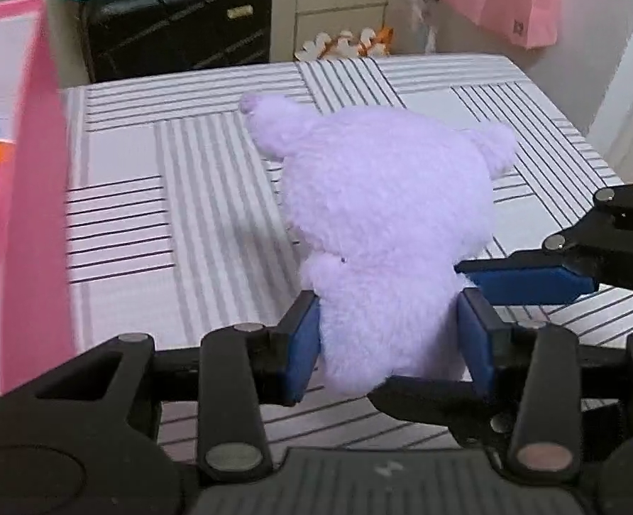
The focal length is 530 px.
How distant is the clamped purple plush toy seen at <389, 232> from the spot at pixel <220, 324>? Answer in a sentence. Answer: The estimated distance from the clamped purple plush toy seen at <389, 232> to the spot at pixel <220, 324> is 14.0 centimetres.
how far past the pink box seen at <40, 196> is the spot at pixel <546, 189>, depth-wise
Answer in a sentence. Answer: The offset in depth of the spot at pixel <546, 189> relative to the pink box seen at <40, 196> is 12.3 centimetres.
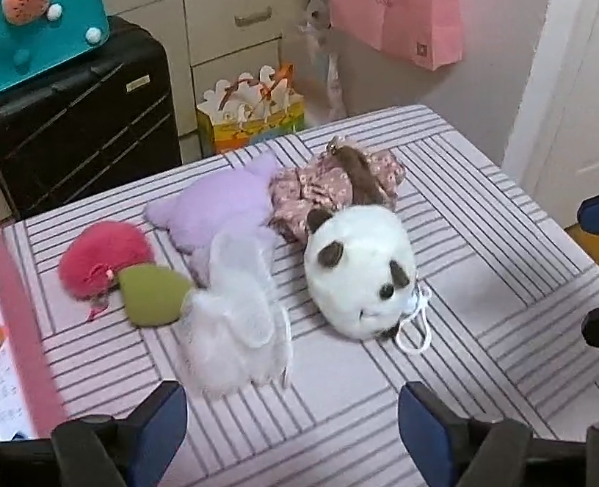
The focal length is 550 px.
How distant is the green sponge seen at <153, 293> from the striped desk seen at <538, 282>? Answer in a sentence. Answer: The estimated distance from the green sponge seen at <153, 293> to the striped desk seen at <538, 282> is 28.1 centimetres.
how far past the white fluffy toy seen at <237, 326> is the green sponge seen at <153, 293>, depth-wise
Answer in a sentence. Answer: The offset in depth of the green sponge seen at <153, 293> relative to the white fluffy toy seen at <237, 326> is 4.8 centimetres.
